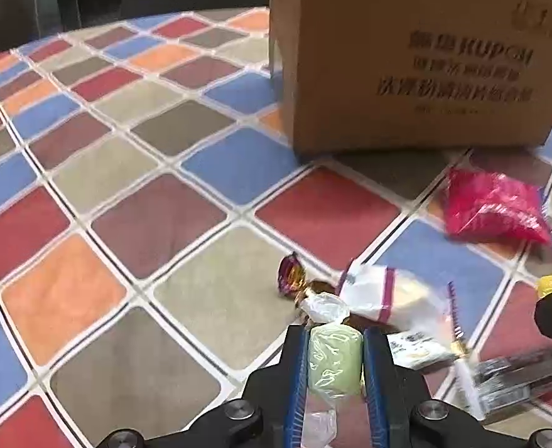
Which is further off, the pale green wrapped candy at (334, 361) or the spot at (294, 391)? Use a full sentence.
Seen from the camera, of the pale green wrapped candy at (334, 361) and the spot at (294, 391) the further one is the pale green wrapped candy at (334, 361).
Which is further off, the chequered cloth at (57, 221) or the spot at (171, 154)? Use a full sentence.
Seen from the camera, of the chequered cloth at (57, 221) and the spot at (171, 154) the further one is the spot at (171, 154).
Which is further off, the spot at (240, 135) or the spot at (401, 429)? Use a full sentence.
Seen from the camera, of the spot at (240, 135) and the spot at (401, 429) the further one is the spot at (240, 135).
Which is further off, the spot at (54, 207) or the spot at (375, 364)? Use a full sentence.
Seen from the camera, of the spot at (54, 207) and the spot at (375, 364) the further one is the spot at (54, 207).
